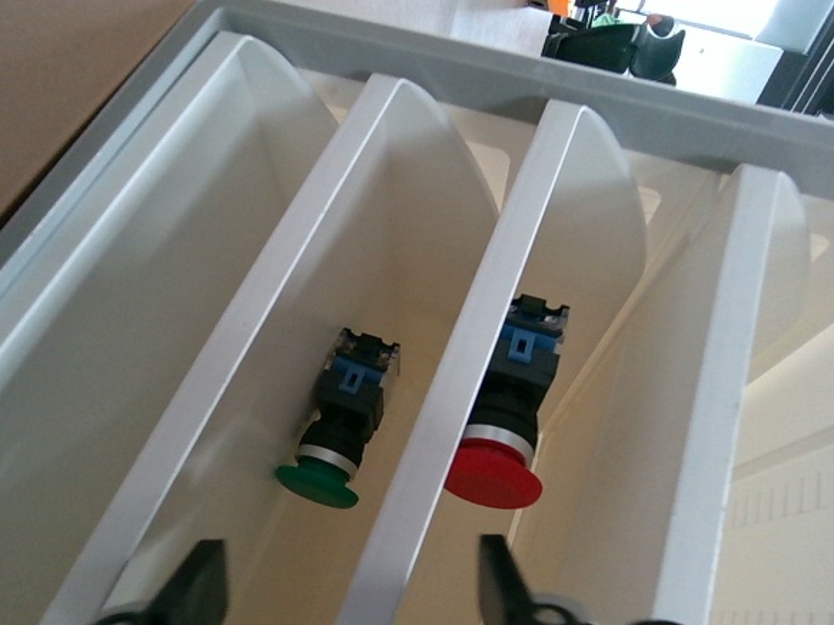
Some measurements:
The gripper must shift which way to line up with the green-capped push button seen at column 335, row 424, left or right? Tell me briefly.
left
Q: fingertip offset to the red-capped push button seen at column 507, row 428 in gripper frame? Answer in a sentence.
It needs 5.2 cm to the right, 3.1 cm up and 3.7 cm forward.
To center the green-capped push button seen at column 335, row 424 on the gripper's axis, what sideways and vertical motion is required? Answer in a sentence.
In the tool frame, pointing the fingers straight at the green-capped push button seen at column 335, row 424 calls for a shift of 1.3 cm to the left and 2.3 cm up.
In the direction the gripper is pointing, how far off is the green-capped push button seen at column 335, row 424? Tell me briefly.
Approx. 8.1 cm.
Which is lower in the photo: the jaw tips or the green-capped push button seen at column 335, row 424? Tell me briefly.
The jaw tips are lower in the photo.
